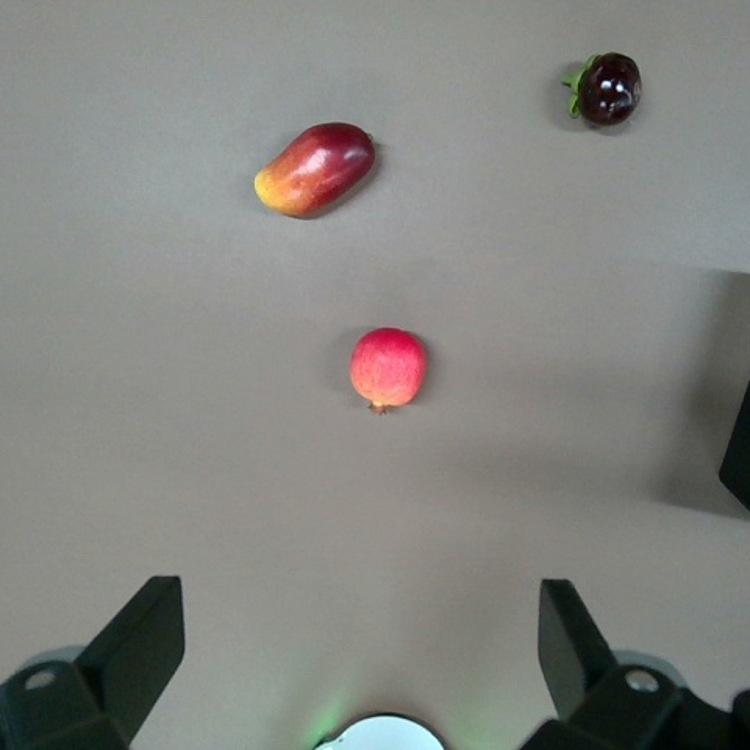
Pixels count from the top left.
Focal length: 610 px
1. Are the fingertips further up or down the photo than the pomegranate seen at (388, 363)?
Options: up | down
down
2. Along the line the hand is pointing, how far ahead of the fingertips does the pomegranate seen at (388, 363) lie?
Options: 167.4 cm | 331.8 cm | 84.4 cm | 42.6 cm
42.6 cm
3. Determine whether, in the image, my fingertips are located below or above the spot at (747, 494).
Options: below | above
below
